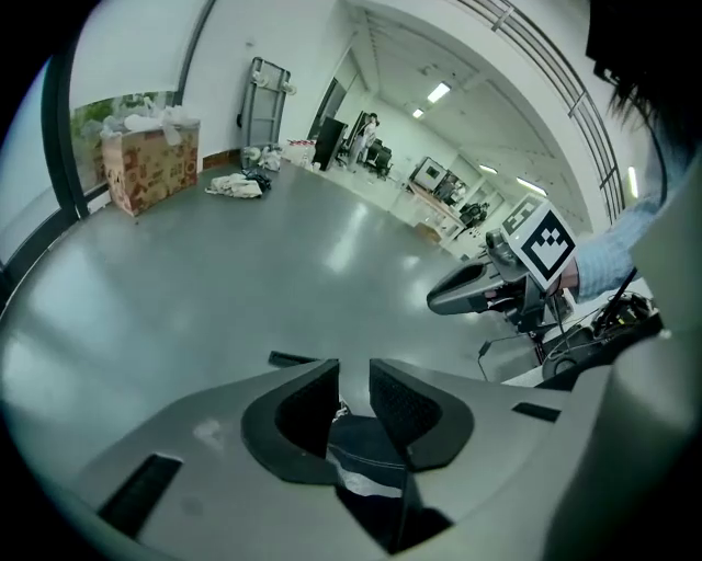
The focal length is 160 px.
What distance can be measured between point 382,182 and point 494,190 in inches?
176.98

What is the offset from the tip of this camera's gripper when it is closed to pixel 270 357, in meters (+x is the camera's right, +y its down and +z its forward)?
(-0.327, 0.245, 0.431)

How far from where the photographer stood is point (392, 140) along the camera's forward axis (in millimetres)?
4415

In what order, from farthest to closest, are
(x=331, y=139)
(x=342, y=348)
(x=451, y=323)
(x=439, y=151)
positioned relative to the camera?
(x=439, y=151) → (x=331, y=139) → (x=451, y=323) → (x=342, y=348)

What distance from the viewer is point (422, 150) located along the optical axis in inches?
177.32

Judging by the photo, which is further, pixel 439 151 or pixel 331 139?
pixel 439 151

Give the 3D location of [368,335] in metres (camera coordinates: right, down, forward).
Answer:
(0.058, 0.289, 0.791)

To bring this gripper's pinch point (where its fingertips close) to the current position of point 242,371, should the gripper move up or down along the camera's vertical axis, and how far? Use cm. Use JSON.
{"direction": "down", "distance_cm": 27.6}

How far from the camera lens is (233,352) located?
1.595 feet

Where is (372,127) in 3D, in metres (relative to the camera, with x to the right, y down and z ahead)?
(0.374, -3.519, 3.084)

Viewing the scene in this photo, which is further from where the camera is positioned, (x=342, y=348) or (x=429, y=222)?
(x=429, y=222)

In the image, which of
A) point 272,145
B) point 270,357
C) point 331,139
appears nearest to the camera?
point 270,357

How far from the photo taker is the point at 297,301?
745 millimetres

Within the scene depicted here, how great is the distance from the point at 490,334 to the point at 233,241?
2.195 meters

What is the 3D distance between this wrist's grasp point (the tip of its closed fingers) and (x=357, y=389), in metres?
0.636

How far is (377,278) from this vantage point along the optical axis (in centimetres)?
110.8

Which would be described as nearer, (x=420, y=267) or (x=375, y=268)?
(x=375, y=268)

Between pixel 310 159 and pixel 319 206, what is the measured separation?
1.997 meters

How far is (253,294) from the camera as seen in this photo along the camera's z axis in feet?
2.175

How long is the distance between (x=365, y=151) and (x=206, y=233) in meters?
4.444

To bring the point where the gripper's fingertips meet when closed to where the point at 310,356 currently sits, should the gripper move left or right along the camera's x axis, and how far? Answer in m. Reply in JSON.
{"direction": "left", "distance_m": 0.189}

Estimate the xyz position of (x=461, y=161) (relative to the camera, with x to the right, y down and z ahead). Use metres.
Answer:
(3.717, -4.128, 4.584)

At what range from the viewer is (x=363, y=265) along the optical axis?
3.730 ft

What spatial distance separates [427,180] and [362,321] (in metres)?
2.429

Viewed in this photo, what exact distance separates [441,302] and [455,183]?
7027mm

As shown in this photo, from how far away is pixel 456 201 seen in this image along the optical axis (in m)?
5.370

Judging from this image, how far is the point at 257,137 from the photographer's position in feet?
4.050
